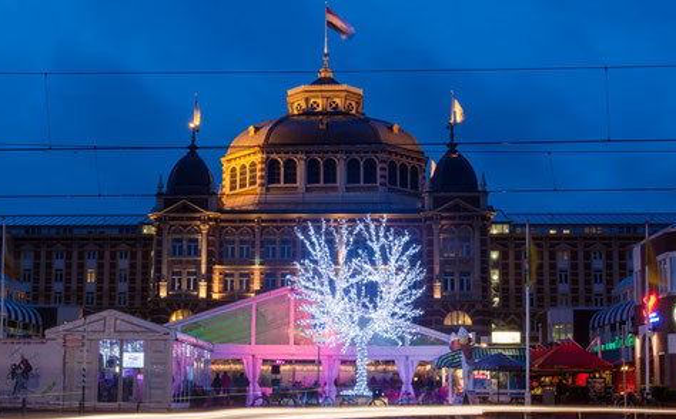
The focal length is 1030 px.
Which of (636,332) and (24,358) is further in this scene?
(636,332)

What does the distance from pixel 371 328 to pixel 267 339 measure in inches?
250

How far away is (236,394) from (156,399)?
1203 cm

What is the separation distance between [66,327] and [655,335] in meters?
31.4

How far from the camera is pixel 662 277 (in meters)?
54.5

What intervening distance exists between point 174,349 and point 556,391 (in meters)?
24.6

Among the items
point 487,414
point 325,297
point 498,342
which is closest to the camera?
point 487,414

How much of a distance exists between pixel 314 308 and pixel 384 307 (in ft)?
12.1

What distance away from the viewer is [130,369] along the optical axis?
4203 cm

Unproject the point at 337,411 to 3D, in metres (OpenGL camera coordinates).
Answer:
(-0.03, -7.69, -39.16)

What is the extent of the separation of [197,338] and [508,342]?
27.6 metres

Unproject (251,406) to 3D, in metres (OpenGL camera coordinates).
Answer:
(-3.99, -9.15, -47.48)

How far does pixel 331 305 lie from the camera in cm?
5273

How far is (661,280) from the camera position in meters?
54.6

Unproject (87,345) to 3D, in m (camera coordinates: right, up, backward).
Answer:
(-10.30, -5.60, -42.02)

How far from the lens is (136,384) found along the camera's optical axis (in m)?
41.9

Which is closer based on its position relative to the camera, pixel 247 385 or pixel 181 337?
pixel 181 337

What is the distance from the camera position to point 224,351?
54.9 meters

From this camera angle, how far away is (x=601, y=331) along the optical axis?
78.1 metres

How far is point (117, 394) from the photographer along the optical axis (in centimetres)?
4171

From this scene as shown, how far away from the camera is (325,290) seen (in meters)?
53.2

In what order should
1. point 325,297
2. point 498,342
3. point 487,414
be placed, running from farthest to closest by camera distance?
1. point 498,342
2. point 325,297
3. point 487,414
